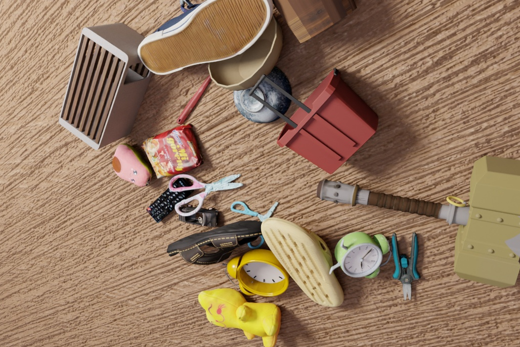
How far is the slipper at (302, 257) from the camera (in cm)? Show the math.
Opposite edges: (270, 217), (339, 306)
Real size parallel to the image plane ≈ 22.5 cm
Size in pixels = √((339 - 270)² + (306 - 217)²) = 113 px
Focal length ≈ 460 px
Depth = focal length × real size / size in pixels = 460 × 22.5 / 113 = 91.6 cm
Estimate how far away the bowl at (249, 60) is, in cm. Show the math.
Opposite edges: (212, 80), (281, 30)
Real size parallel to the image plane ≈ 15.3 cm
Size in pixels = √((281 - 212)² + (80 - 30)²) = 85 px
Depth = focal length × real size / size in pixels = 460 × 15.3 / 85 = 82.8 cm
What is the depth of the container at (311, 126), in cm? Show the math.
Opposite edges: (263, 75), (342, 164)
Real size parallel to the image plane ≈ 20.6 cm
Size in pixels = √((342 - 263)² + (164 - 75)²) = 119 px
Depth = focal length × real size / size in pixels = 460 × 20.6 / 119 = 79.6 cm
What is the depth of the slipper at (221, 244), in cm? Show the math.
Opposite edges: (168, 255), (260, 228)
Real size parallel to the image plane ≈ 20.9 cm
Size in pixels = √((260 - 168)² + (255 - 228)²) = 96 px
Depth = focal length × real size / size in pixels = 460 × 20.9 / 96 = 100.1 cm
